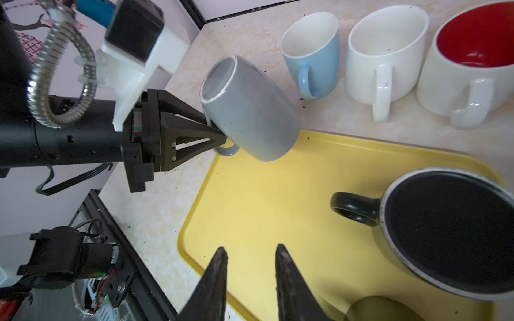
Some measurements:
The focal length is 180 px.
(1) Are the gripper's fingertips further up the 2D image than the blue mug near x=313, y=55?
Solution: No
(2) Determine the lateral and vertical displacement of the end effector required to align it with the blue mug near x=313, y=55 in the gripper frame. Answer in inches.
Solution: Right by 3.3 inches, up by 3.6 inches
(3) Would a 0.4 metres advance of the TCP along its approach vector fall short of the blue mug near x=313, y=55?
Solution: No
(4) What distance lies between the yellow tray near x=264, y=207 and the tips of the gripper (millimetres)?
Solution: Approx. 207 millimetres
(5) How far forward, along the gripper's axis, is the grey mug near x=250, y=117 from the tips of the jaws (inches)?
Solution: Approx. 4.5 inches
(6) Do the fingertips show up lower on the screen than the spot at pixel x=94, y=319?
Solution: No
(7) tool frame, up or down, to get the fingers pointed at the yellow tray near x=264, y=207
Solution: Down
